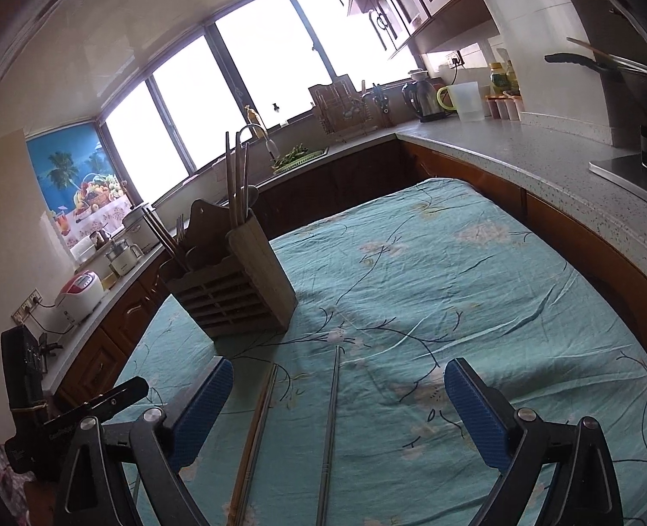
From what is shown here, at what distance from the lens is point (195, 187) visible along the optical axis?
5.589 feet

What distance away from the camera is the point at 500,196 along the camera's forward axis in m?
0.388

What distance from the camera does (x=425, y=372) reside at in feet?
0.584

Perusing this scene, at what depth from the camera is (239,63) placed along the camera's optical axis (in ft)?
4.527

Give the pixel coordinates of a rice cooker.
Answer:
(79,296)

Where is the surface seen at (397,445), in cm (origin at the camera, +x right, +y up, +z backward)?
(4.8, -12.0, -14.0)

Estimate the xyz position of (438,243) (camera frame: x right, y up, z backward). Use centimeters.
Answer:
(14.3, 2.6, -31.0)

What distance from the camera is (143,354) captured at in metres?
0.408

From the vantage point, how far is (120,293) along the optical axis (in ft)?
3.070

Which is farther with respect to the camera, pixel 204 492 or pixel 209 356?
pixel 209 356

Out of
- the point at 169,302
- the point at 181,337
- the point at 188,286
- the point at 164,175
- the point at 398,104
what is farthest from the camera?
the point at 164,175

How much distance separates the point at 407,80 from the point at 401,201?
1543 millimetres

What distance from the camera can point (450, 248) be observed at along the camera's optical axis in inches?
11.44

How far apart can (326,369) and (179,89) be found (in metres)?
2.156

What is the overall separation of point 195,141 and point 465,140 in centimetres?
182.9

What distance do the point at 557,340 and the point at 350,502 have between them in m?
0.188

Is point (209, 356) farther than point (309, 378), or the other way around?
point (209, 356)

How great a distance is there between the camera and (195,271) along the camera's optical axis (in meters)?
0.274
